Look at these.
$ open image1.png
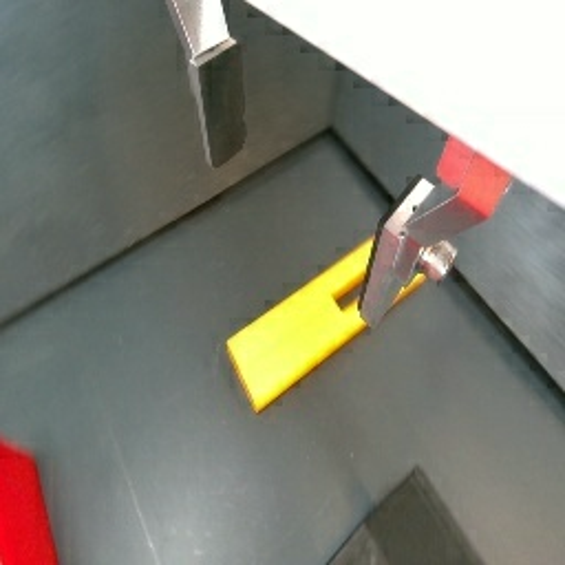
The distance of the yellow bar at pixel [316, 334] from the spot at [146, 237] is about 0.15 metres.
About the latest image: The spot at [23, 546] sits 0.16 metres from the camera.
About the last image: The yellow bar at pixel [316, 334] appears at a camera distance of 0.23 metres.
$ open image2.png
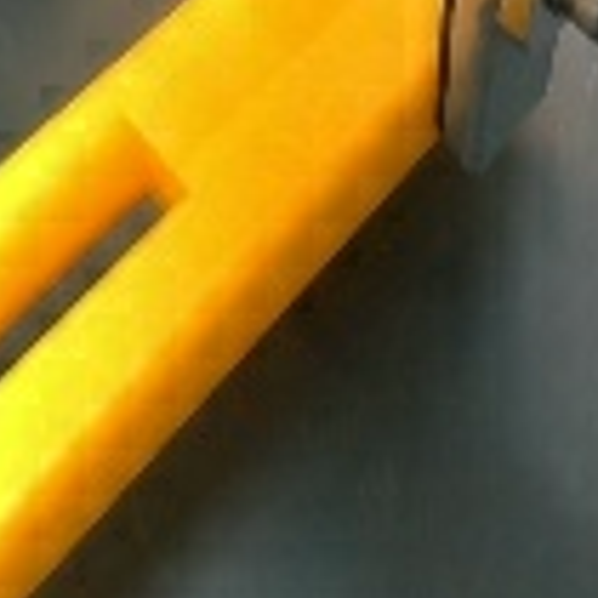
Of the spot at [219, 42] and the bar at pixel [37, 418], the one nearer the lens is the bar at pixel [37, 418].
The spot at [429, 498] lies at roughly 0.14 metres from the camera.
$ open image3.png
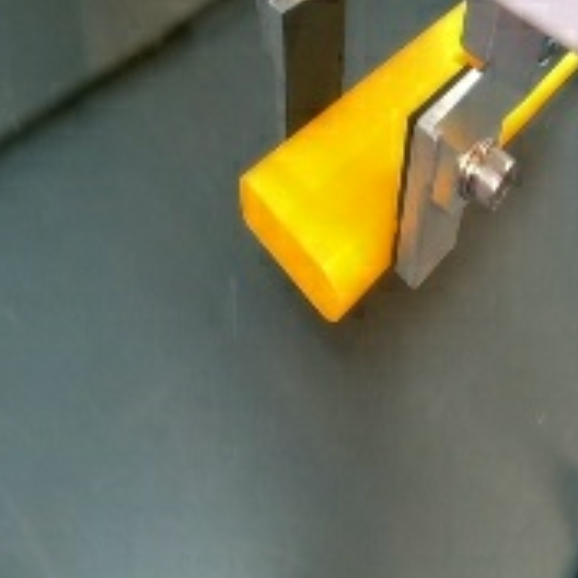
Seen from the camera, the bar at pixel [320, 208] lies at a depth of 0.15 metres.
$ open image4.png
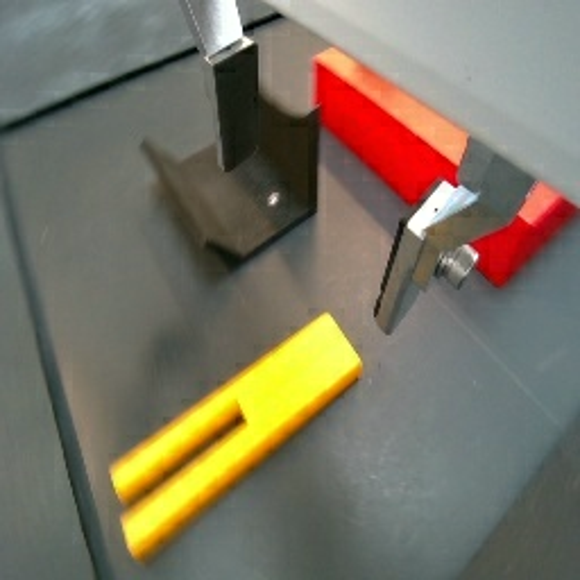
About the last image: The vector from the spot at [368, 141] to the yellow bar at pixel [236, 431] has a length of 0.23 metres.
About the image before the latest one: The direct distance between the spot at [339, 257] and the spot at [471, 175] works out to 0.04 metres.
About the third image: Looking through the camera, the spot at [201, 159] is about 0.20 metres away.
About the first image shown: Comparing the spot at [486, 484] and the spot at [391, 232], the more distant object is the spot at [486, 484].
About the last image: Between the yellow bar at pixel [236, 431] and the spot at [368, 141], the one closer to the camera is the yellow bar at pixel [236, 431].
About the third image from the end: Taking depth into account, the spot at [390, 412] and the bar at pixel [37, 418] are 0.05 metres apart.
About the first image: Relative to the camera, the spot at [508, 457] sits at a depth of 0.22 metres.
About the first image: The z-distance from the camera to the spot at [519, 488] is 0.21 metres.
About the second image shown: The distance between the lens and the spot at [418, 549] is 0.13 metres.
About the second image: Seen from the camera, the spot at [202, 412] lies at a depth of 0.15 metres.
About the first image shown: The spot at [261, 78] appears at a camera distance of 0.29 metres.
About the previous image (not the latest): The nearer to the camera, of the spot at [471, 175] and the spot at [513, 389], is the spot at [471, 175].
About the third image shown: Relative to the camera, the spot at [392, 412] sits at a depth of 0.15 metres.
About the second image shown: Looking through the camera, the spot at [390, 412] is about 0.14 metres away.
